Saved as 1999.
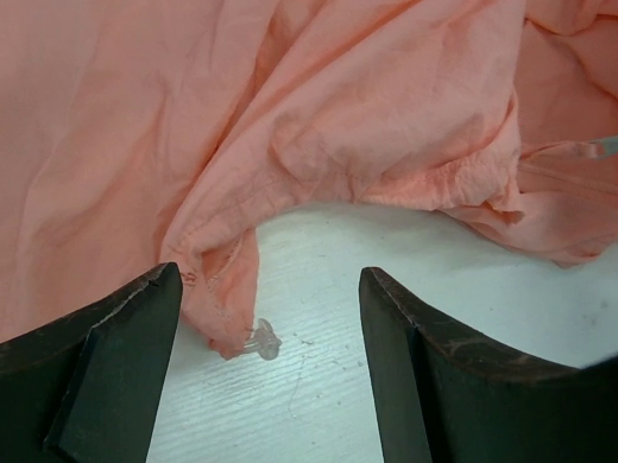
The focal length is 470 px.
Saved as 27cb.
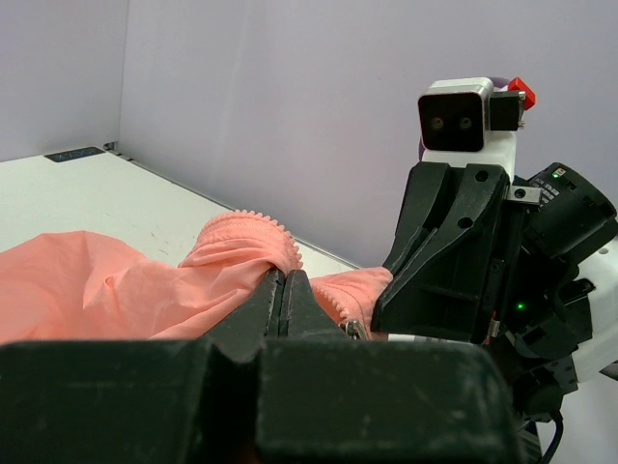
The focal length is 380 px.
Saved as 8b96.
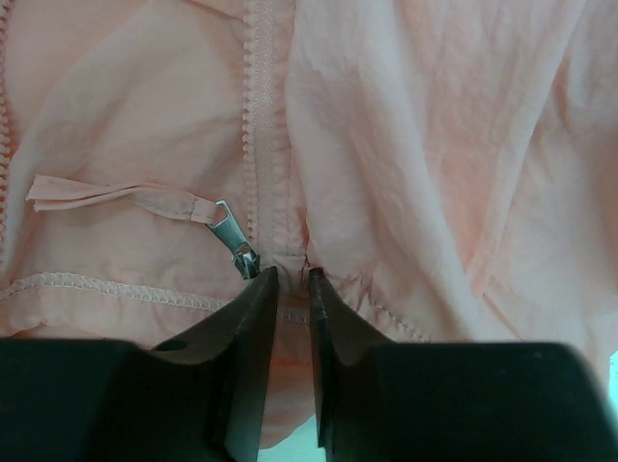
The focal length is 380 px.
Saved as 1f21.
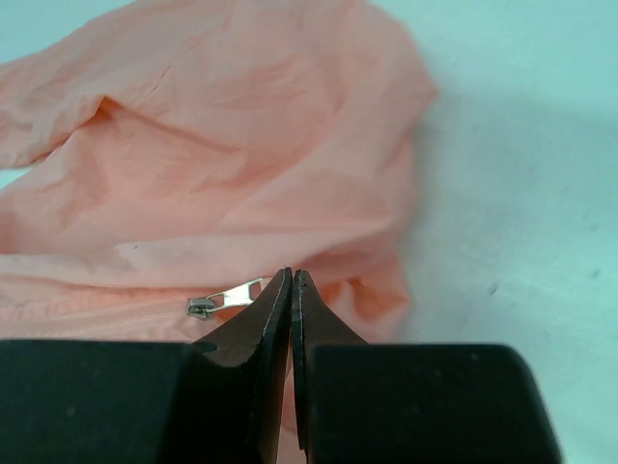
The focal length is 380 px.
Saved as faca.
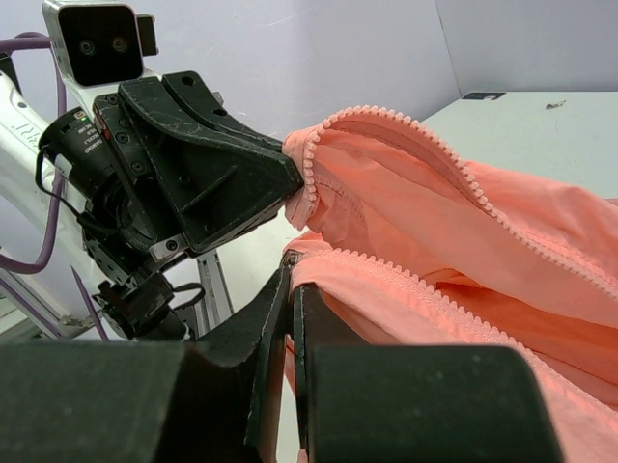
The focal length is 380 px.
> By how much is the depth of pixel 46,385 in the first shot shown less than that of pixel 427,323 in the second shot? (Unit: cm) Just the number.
12.4
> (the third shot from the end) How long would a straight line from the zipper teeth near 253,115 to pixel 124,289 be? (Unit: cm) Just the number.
7.7
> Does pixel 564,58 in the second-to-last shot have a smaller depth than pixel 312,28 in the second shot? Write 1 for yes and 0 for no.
1
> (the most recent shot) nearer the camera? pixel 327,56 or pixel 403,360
pixel 403,360
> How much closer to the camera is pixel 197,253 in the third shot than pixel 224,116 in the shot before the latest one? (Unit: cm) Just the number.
11.9
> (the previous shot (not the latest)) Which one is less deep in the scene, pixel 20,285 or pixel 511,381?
pixel 511,381
